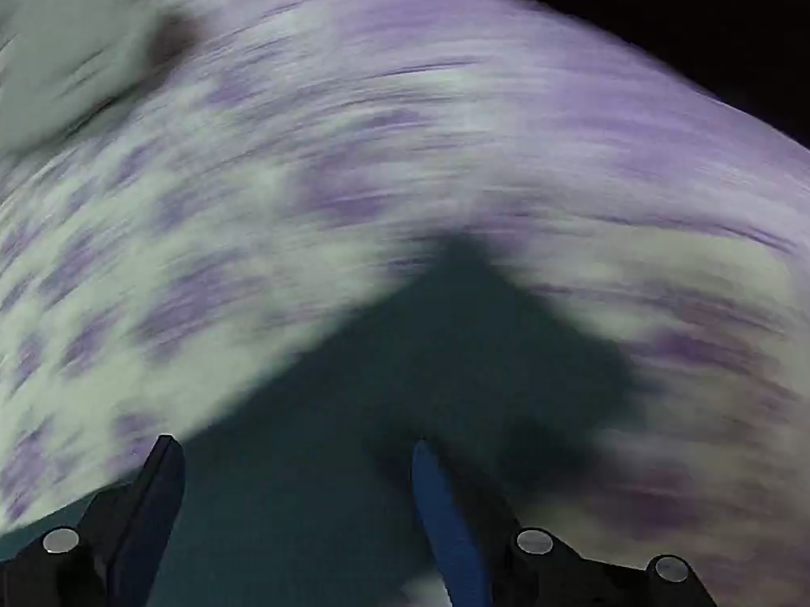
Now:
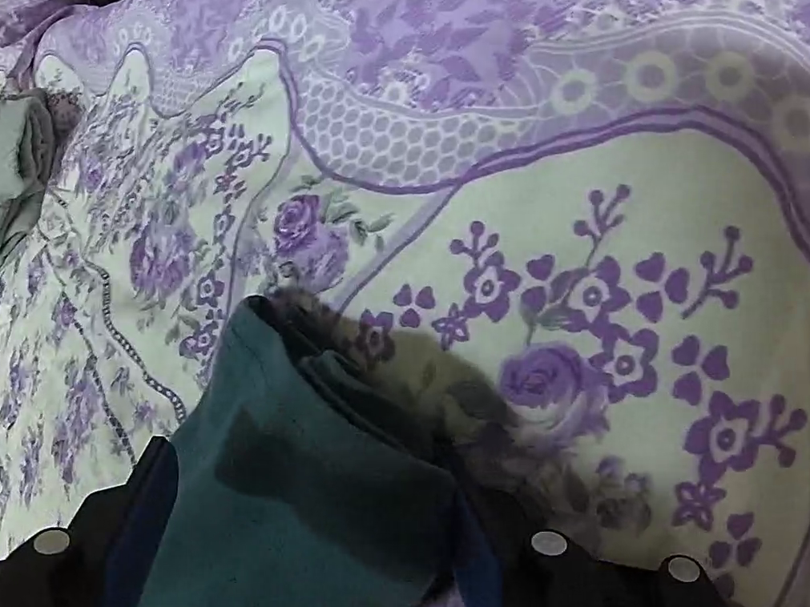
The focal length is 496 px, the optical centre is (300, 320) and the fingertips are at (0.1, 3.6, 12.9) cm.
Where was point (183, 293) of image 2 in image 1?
[365, 229]
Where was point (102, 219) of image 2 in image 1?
[239, 139]
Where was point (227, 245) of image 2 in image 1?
[416, 210]
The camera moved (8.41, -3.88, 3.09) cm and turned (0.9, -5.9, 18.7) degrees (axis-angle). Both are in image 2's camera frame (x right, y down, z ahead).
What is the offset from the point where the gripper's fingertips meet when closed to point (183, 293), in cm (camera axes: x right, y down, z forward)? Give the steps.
In image 1: (365, 229)
Lens distortion: small
Corrected for the turn = (365, 229) rotated by (-0.9, 5.9, -18.7) degrees = (385, 211)
Parallax in x = 385 - 183 = 202 px
Pixels from centre = 385 - 300 = 85 px
Depth = (focal length * move right - pixels from centre * move ahead) / parallax = (496 * 8.41 - 85 * 3.09) / 202 = (4171.36 - 262.65) / 202 = 3908.71 / 202 = 19.4 cm
Right of the camera = (x - centre x) * depth / focal length = (183 - 300) * 19.4 / 496 = -4.6 cm
Down from the camera = (y - centre y) * depth / focal length = (293 - 320) * 19.4 / 496 = -1.1 cm
From the fingertips = (right, down, depth) - fingertips = (-4.6, -1.1, 19.4) - (0.1, 3.6, 12.9) = (-4.7, -4.7, 6.5) cm
Between the fingers? no
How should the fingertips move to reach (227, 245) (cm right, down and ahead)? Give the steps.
In image 1: (416, 210)
Lens distortion: small
Corrected for the turn = (416, 210) rotated by (-0.9, 5.9, -18.7) degrees = (428, 175)
Parallax in x = 428 - 227 = 201 px
Pixels from centre = 428 - 300 = 128 px
Depth = (focal length * move right - pixels from centre * move ahead) / parallax = (496 * 8.41 - 128 * 3.09) / 201 = (4171.36 - 395.52) / 201 = 3775.84 / 201 = 18.8 cm
Right of the camera = (x - centre x) * depth / focal length = (227 - 300) * 18.8 / 496 = -2.8 cm
Down from the camera = (y - centre y) * depth / focal length = (245 - 320) * 18.8 / 496 = -2.8 cm
From the fingertips = (right, down, depth) - fingertips = (-2.8, -2.8, 18.8) - (0.1, 3.6, 12.9) = (-2.9, -6.4, 5.9) cm
Between the fingers? no
